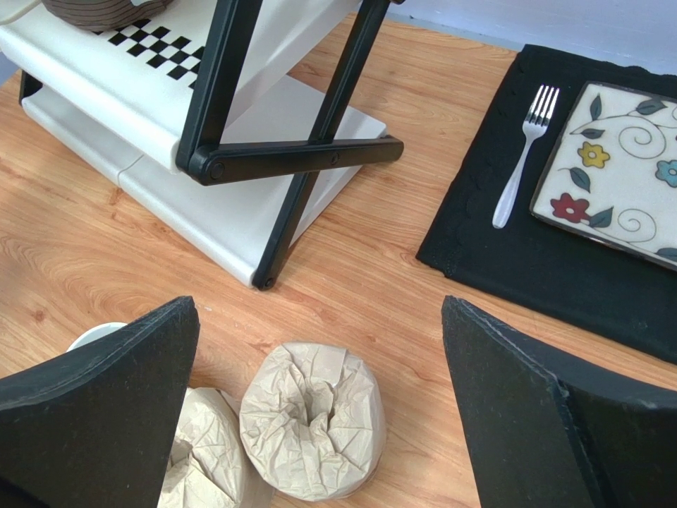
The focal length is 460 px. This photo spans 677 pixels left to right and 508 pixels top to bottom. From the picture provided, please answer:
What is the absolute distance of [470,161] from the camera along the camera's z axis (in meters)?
0.529

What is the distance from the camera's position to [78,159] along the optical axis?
1.957 feet

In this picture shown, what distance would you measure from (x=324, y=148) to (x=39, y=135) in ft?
1.576

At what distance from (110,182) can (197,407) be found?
1.229 feet

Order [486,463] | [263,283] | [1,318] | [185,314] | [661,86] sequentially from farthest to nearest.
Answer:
[661,86] → [1,318] → [263,283] → [185,314] → [486,463]

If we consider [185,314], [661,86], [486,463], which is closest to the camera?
[486,463]

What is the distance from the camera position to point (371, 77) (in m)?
0.615

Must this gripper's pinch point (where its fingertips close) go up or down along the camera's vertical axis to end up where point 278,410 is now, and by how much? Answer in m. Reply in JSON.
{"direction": "down", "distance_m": 0.093}

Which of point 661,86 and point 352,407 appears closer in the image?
point 352,407

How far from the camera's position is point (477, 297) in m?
0.463

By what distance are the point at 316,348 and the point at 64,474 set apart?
0.267m

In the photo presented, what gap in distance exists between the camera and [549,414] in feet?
0.255

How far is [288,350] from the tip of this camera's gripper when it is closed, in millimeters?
200

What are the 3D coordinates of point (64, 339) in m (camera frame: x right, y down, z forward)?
(-0.299, 0.093, 0.480)

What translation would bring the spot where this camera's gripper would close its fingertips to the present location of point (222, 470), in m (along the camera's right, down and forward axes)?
(-0.072, 0.130, 0.153)

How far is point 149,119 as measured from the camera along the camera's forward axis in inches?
11.69

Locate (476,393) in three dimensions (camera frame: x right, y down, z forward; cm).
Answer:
(3.4, 3.5, 11.5)

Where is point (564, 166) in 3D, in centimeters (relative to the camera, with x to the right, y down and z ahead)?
(24.5, -9.5, 50.1)

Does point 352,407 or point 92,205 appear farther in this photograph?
point 92,205

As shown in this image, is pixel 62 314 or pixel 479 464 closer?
pixel 479 464

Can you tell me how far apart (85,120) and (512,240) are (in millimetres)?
556

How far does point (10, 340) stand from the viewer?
48.5 cm

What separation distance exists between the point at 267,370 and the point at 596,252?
348 millimetres

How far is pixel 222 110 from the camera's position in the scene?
11.20 inches

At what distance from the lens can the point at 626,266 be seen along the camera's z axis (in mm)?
452

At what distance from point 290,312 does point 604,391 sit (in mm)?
413

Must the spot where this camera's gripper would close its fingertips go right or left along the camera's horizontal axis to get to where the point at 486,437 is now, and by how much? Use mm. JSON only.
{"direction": "right", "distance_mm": 42}
